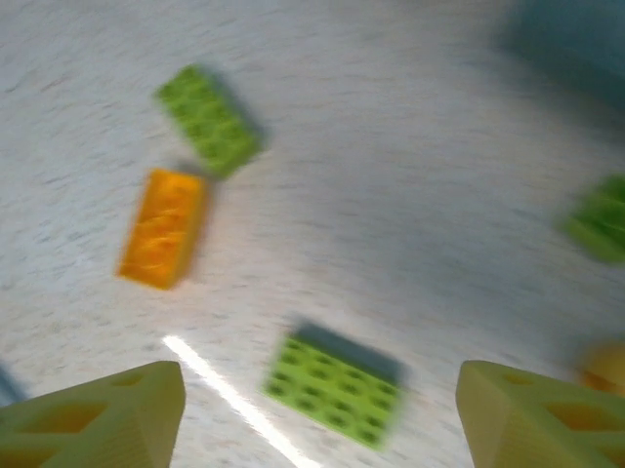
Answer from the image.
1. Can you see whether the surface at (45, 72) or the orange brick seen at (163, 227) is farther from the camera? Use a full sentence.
In terms of distance to the camera, between the surface at (45, 72) and the orange brick seen at (163, 227) the larger belongs to the surface at (45, 72).
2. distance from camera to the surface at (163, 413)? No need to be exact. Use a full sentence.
Relative to the camera, the surface at (163, 413) sits at a depth of 3 in.
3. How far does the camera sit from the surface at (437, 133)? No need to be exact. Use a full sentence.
Measured from the camera, the surface at (437, 133) is 8 in away.
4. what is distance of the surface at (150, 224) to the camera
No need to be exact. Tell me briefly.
The surface at (150, 224) sits 8 in from the camera.
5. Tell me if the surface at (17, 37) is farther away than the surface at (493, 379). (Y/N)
Y
